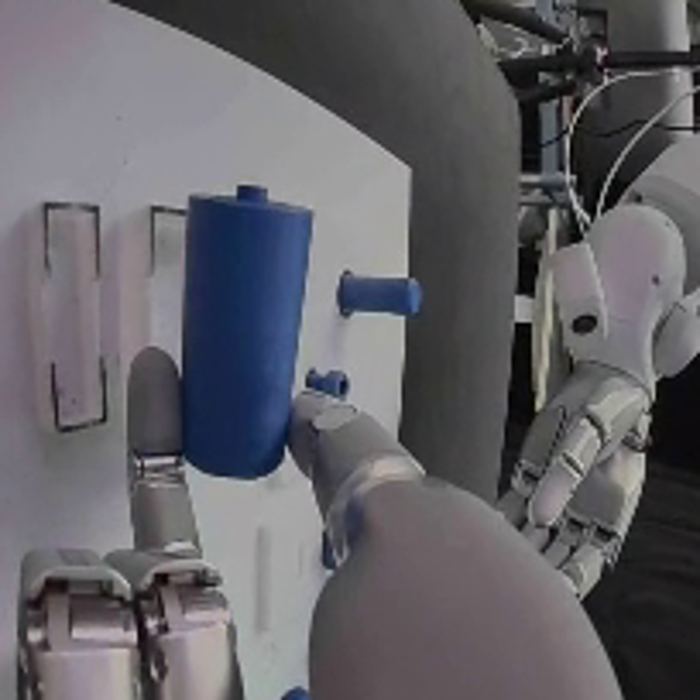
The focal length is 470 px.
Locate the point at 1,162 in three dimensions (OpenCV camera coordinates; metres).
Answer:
(-0.096, -0.051, 0.108)

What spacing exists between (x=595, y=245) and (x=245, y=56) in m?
0.272

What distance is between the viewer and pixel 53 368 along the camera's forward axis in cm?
11.5

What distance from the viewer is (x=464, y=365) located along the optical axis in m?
0.491

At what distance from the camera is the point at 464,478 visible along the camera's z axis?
52.8 cm

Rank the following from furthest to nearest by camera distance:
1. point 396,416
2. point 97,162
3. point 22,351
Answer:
point 396,416
point 97,162
point 22,351

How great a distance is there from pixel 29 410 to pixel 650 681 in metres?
1.245

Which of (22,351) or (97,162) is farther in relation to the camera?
(97,162)

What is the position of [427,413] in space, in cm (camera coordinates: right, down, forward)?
(6.8, 4.3, 40.4)

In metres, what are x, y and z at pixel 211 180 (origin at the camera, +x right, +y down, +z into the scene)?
(-0.053, -0.056, 0.179)

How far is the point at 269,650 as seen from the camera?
8.66 inches

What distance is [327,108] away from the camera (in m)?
0.259

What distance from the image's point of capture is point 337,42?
0.878 feet

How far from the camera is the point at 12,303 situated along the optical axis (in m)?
0.112

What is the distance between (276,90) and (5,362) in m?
0.158

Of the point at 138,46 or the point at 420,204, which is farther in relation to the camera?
the point at 420,204

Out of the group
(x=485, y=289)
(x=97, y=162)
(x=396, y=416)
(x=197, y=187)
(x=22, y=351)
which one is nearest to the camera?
(x=22, y=351)

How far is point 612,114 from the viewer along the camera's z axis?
4.397 feet

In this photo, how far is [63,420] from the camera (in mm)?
118

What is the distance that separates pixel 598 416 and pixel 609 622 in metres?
1.066

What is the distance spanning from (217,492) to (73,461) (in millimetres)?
70

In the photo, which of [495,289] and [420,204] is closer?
[420,204]

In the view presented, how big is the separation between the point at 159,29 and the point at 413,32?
26.2cm
